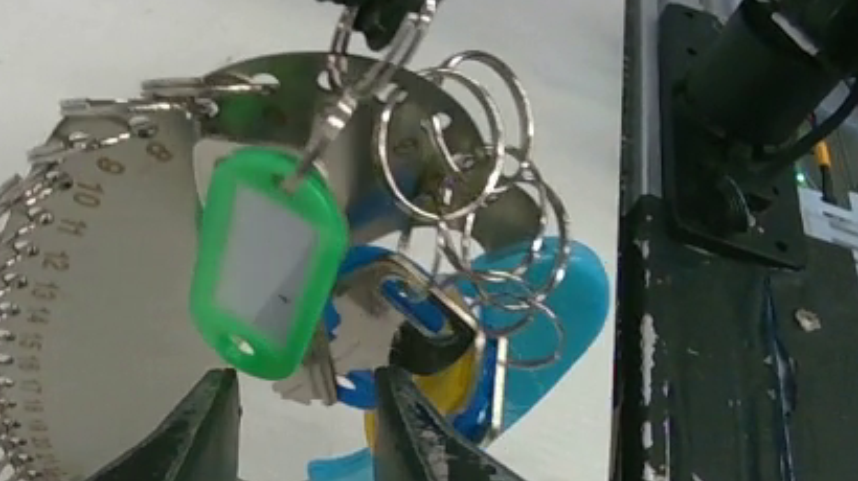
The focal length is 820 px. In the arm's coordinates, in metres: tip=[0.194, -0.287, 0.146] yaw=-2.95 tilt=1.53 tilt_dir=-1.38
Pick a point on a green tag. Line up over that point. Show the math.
Green tag: pixel (273, 247)
Spot straight below the gripper: (303, 383)
Gap right in the picture ≈ -0.011 m
Gap up in the picture ≈ -0.005 m (as if seen from straight overhead; perspective puts the point's pixel above the landing spot)
Picture right, in the arm's axes = (cos(yaw), sin(yaw)) = (cos(-2.95), sin(-2.95)) = (-0.982, -0.190)
Picture up, in the arm's axes = (-sin(yaw), cos(yaw)) = (0.190, -0.982)
Move = gap right × picture right + gap up × picture up = -0.011 × (-0.982, -0.190) + (-0.005) × (0.190, -0.982) = (0.010, 0.007) m
Goal = tip + move = (0.194, -0.287) + (0.010, 0.007) = (0.204, -0.280) m
Distance to move = √(0.010² + 0.007²) = 0.012 m
Lined up before the move (within 0.02 m)? 0.012 < 0.02, so yes
